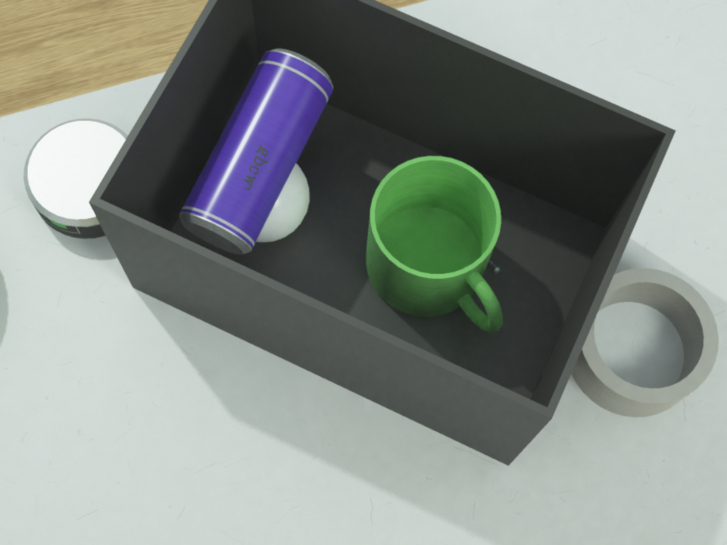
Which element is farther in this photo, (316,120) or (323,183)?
(323,183)

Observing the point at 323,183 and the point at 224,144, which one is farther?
the point at 323,183

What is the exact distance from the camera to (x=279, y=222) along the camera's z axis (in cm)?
83.2

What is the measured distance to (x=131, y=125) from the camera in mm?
909

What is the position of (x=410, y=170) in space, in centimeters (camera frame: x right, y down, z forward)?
(3.2, -7.0, 81.1)

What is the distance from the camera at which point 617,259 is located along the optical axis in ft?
2.315

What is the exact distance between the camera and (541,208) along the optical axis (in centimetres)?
89.4

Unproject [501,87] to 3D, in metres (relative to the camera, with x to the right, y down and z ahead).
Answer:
(0.090, -0.120, 0.772)

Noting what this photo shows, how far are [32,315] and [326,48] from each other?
11.25 inches

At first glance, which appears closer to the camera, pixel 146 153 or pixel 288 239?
pixel 146 153

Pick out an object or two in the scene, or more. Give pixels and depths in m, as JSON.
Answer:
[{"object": "mug", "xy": [435, 238], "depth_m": 0.875}]

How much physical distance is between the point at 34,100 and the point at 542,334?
1274 mm

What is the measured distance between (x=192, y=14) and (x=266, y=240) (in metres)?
1.206

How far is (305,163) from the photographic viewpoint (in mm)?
900

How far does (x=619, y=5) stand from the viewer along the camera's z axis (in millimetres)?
954

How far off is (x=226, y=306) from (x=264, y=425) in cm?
10.3

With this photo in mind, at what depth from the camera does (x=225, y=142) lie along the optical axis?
780mm

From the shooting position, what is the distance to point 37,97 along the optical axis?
6.260 ft
